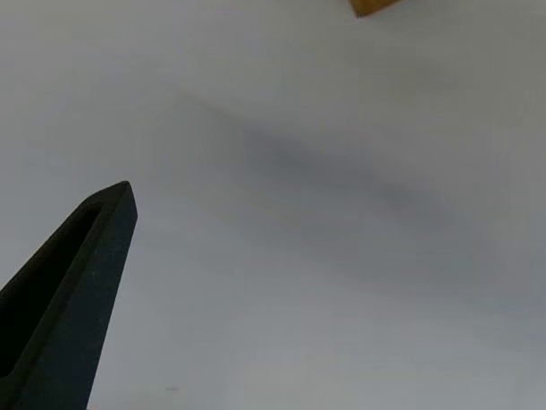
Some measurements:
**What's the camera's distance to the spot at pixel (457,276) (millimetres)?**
About 274mm.

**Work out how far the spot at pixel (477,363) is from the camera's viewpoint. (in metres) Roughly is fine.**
Roughly 0.30m.

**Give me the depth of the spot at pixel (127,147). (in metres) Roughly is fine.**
Approximately 0.25m.

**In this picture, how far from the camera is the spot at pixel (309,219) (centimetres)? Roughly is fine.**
It's 26cm away.

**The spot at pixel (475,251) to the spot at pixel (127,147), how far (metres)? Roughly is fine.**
Around 0.16m, point to point.

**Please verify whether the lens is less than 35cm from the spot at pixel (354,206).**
Yes

